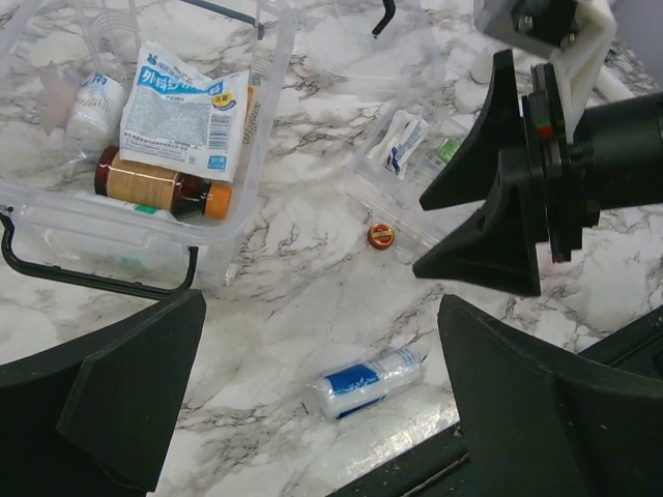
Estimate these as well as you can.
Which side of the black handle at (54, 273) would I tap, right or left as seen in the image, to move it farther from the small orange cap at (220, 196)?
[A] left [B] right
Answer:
B
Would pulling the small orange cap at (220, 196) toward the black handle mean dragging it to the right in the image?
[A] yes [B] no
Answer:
B
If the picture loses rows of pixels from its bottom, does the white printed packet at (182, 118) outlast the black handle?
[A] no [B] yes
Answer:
B
